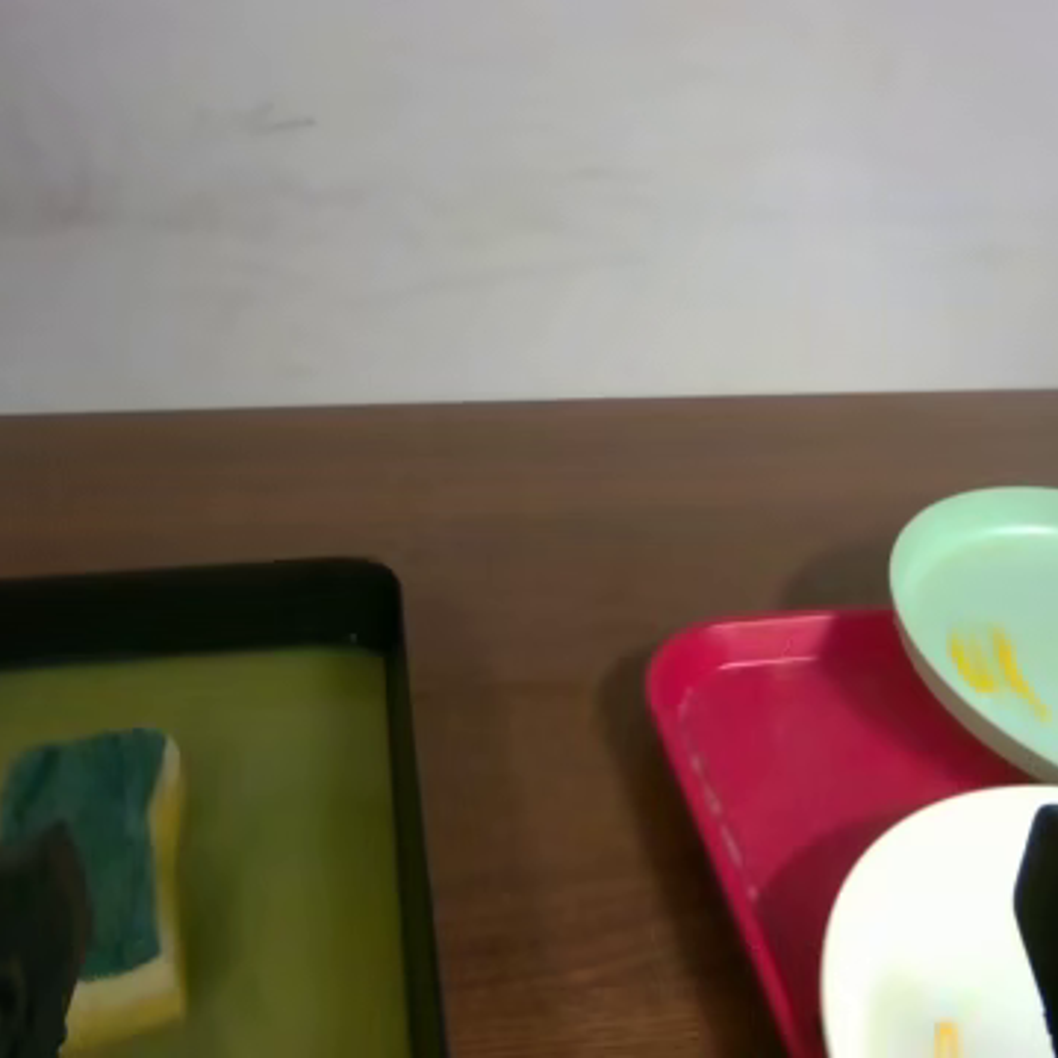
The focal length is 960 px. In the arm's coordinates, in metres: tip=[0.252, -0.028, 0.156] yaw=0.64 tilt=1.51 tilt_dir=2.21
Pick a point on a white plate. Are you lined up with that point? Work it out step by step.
White plate: pixel (944, 941)
Going straight down, the gripper lands: below the picture
Error right in the picture: about 0.121 m
Error up in the picture: about 0.118 m
Picture right, in the arm's axes = (cos(yaw), sin(yaw)) = (cos(0.64), sin(0.64)) = (0.802, 0.597)
Picture up, in the arm's axes = (-sin(yaw), cos(yaw)) = (-0.597, 0.802)
Move = error right * picture right + error up * picture up = 0.121 * (0.802, 0.597) + 0.118 * (-0.597, 0.802) = (0.027, 0.167) m
Target = tip + move = (0.252, -0.028) + (0.027, 0.167) = (0.279, 0.139) m
Length of the move = sqrt(0.027^2 + 0.167^2) = 0.169 m
Lined up (within 0.02 m)? 0.169 >= 0.02, so no
